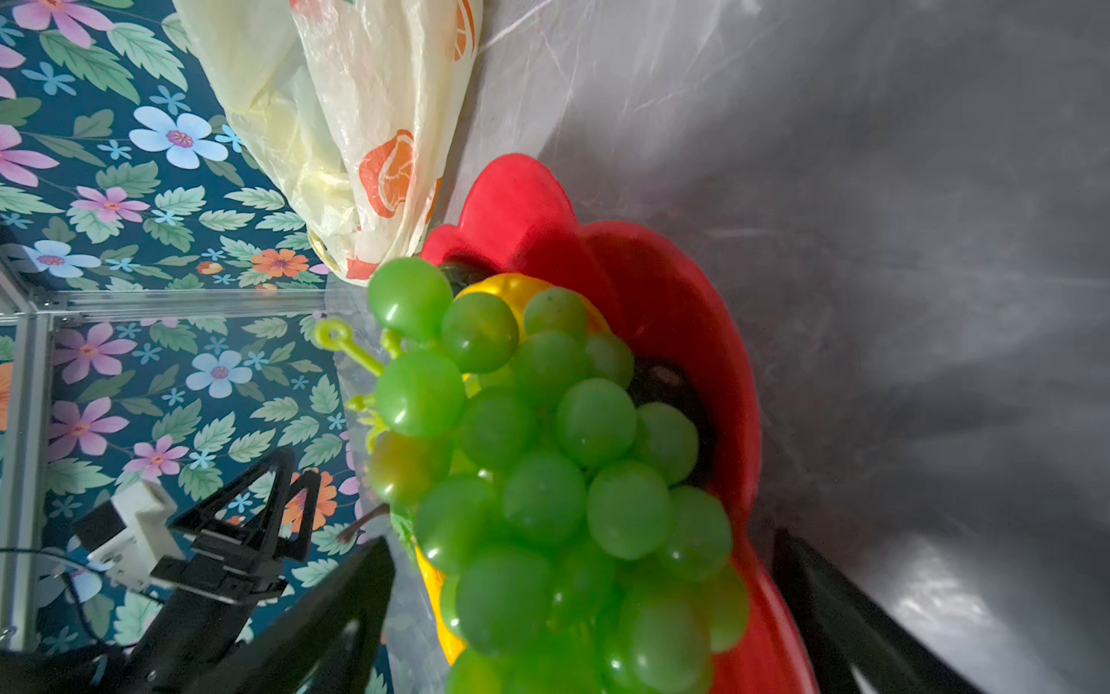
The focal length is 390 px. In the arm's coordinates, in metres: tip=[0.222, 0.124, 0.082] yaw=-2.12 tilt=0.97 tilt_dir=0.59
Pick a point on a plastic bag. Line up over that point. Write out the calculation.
Plastic bag: at (337, 80)
Where the gripper would land: (734, 474)
Offset right in the picture: about -0.162 m
Offset up in the picture: about 0.156 m
Picture right, in the arm's axes = (cos(yaw), sin(yaw)) = (cos(-2.12), sin(-2.12)) = (-0.522, -0.853)
Picture up, in the arm's axes = (-sin(yaw), cos(yaw)) = (0.853, -0.522)
Move = offset right * picture right + offset up * picture up = -0.162 * (-0.522, -0.853) + 0.156 * (0.853, -0.522) = (0.218, 0.057) m
New position = tip + move = (0.222, 0.124) + (0.218, 0.057) = (0.440, 0.181) m
Length of the move = sqrt(0.218^2 + 0.057^2) = 0.225 m
Already lined up (within 0.02 m)? 0.225 >= 0.02, so no
